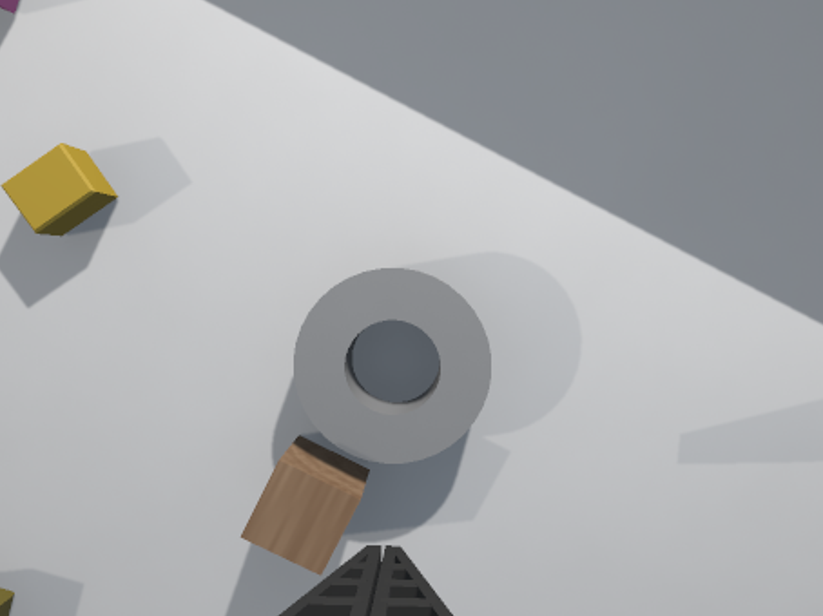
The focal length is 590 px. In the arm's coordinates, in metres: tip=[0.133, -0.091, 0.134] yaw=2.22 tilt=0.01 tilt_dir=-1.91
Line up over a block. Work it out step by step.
Block: at (58, 191)
Where the gripper would land: (395, 485)
Gap right in the picture ≈ -0.111 m
Gap up in the picture ≈ 0.102 m
Picture right, in the arm's axes = (cos(yaw), sin(yaw)) = (cos(2.22), sin(2.22)) = (-0.605, 0.797)
Picture up, in the arm's axes = (-sin(yaw), cos(yaw)) = (-0.797, -0.605)
Move = gap right * picture right + gap up * picture up = -0.111 * (-0.605, 0.797) + 0.102 * (-0.797, -0.605) = (-0.014, -0.150) m
New position = tip + move = (0.133, -0.091) + (-0.014, -0.150) = (0.119, -0.241) m
Distance to move = sqrt((-0.014)^2 + (-0.150)^2) = 0.151 m
Lined up to begin with (within 0.02 m)? 0.151 >= 0.02, so no
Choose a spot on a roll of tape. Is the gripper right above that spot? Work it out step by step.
Roll of tape: at (368, 413)
Where the gripper would land: (395, 485)
Gap right in the picture ≈ -0.009 m
Gap up in the picture ≈ 0.032 m
Picture right, in the arm's axes = (cos(yaw), sin(yaw)) = (cos(2.22), sin(2.22)) = (-0.605, 0.797)
Picture up, in the arm's axes = (-sin(yaw), cos(yaw)) = (-0.797, -0.605)
Move = gap right * picture right + gap up * picture up = -0.009 * (-0.605, 0.797) + 0.032 * (-0.797, -0.605) = (-0.020, -0.027) m
New position = tip + move = (0.133, -0.091) + (-0.020, -0.027) = (0.113, -0.118) m
Distance to move = sqrt((-0.020)^2 + (-0.027)^2) = 0.034 m
Lined up (within 0.02 m)? 0.034 >= 0.02, so no
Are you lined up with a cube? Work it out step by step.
Cube: at (307, 504)
Where the gripper would land: (395, 485)
Gap right in the picture ≈ -0.028 m
Gap up in the picture ≈ 0.003 m
Picture right, in the arm's axes = (cos(yaw), sin(yaw)) = (cos(2.22), sin(2.22)) = (-0.605, 0.797)
Picture up, in the arm's axes = (-sin(yaw), cos(yaw)) = (-0.797, -0.605)
Move = gap right * picture right + gap up * picture up = -0.028 * (-0.605, 0.797) + 0.003 * (-0.797, -0.605) = (0.015, -0.024) m
New position = tip + move = (0.133, -0.091) + (0.015, -0.024) = (0.148, -0.115) m
Distance to move = sqrt(0.015^2 + (-0.024)^2) = 0.028 m
Lined up (within 0.02 m)? 0.028 >= 0.02, so no
